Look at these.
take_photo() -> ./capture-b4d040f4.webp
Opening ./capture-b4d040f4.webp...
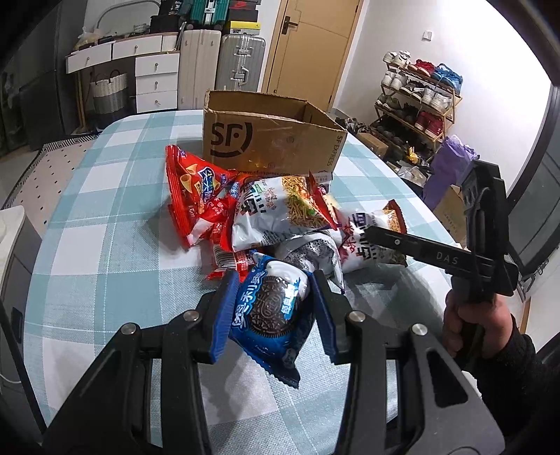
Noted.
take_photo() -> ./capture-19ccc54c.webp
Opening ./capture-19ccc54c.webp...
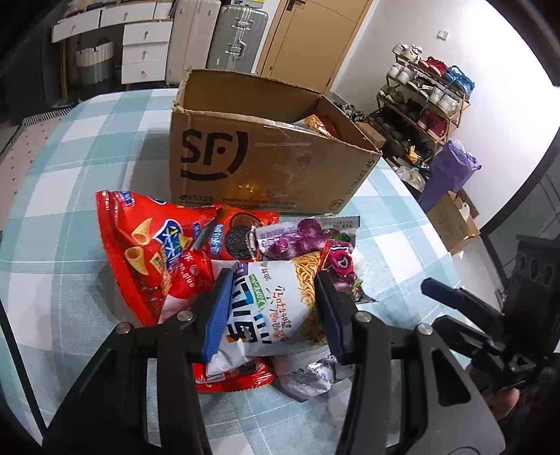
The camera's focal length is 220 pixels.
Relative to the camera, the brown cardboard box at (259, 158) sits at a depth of 0.175 m.
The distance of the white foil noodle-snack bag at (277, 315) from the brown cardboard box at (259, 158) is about 0.125 m.
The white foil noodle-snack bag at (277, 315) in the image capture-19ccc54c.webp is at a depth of 0.103 m.
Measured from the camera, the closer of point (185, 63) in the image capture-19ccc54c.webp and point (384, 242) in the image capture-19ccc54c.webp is point (384, 242) in the image capture-19ccc54c.webp.
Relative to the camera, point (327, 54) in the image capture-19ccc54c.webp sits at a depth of 2.122 m.
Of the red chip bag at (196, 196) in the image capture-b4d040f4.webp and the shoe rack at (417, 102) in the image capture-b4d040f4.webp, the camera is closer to the red chip bag.
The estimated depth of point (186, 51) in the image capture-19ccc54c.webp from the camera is 1.252 m.
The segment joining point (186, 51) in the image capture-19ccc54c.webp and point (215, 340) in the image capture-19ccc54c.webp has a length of 1.993 m.
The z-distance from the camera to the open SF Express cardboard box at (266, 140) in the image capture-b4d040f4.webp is 0.316 m.
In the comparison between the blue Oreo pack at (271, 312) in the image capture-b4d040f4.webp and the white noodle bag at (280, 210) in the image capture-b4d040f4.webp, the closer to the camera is the blue Oreo pack.
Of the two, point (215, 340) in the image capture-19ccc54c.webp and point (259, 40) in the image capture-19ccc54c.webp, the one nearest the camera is point (215, 340) in the image capture-19ccc54c.webp.
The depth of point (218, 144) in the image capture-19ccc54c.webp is 0.156 m.
